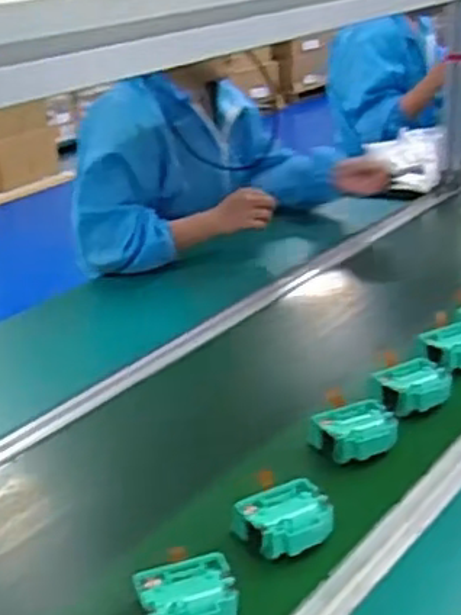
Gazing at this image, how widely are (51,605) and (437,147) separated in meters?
1.51

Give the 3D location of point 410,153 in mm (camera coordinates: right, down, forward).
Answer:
(405, -343, 1918)

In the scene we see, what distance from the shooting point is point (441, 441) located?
90.7 centimetres

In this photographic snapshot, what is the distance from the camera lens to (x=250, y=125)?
5.424 ft

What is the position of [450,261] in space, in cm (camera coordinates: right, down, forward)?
(51.4, -10.3, 197.1)

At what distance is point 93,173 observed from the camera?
56.62 inches

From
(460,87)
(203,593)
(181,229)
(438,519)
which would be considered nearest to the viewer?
(203,593)

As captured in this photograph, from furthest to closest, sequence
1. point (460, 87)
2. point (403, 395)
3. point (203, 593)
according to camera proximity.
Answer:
point (460, 87) > point (403, 395) > point (203, 593)

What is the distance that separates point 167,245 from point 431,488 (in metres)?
0.75

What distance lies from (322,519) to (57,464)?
1.57 metres

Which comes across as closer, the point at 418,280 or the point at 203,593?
the point at 203,593

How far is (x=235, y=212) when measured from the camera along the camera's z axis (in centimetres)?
147.2

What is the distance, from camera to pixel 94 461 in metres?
2.19

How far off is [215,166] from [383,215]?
0.37 meters

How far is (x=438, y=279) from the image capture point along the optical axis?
2.00 meters

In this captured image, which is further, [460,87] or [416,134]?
[416,134]

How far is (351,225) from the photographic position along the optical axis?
64.42 inches

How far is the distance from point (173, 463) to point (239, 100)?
1.01 m

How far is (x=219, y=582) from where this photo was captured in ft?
2.12

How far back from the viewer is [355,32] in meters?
2.37

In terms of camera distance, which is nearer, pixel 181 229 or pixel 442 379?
pixel 442 379

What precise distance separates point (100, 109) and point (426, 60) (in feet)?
4.21

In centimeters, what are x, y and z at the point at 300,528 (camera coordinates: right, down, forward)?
(6.2, 19.5, 71.4)
